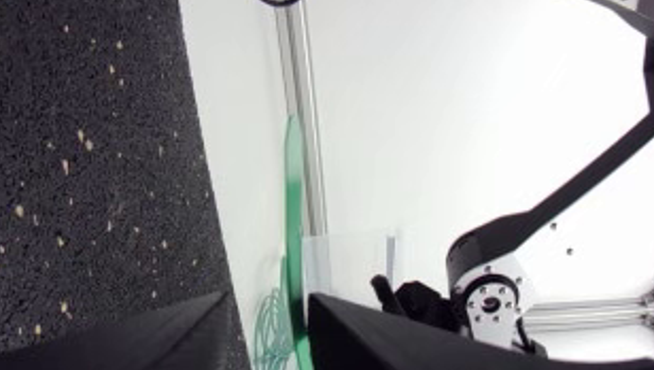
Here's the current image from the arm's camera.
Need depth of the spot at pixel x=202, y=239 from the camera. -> Maybe 0.383 m.
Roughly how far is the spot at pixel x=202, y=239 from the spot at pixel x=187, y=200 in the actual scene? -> I get 0.042 m.
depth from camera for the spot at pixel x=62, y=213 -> Around 0.210 m.
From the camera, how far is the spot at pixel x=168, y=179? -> 0.323 m.
